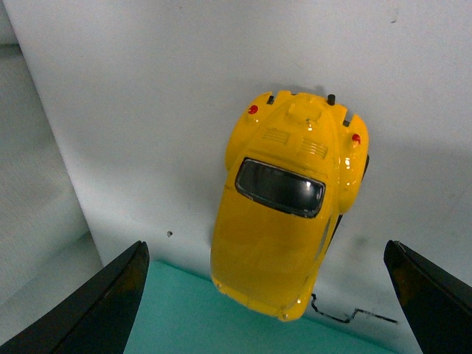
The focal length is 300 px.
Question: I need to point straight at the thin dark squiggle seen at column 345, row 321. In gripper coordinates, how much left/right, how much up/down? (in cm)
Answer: 4.6 centimetres right; 6.5 centimetres down

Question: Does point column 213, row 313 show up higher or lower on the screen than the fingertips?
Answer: lower

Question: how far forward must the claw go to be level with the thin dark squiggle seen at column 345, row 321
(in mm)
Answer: 15 millimetres

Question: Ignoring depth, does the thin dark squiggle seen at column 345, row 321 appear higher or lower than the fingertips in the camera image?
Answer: lower

